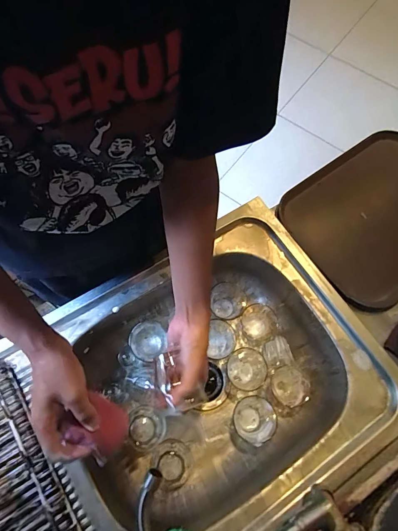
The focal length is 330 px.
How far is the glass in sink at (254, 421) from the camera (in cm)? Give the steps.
Opposite edges: (255, 396), (255, 446)
Actual span ~ 9.7 cm
Span in pixels = 446 - 396 = 50 px
Distance from the camera = focal length * actual span / span in pixels = 330 * 9.7 / 50 = 64.0 cm
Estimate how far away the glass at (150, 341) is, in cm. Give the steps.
Opposite edges: (147, 320), (147, 362)
Actual span ~ 8.5 cm
Span in pixels = 362 - 320 = 42 px
Distance from the camera = focal length * actual span / span in pixels = 330 * 8.5 / 42 = 66.8 cm
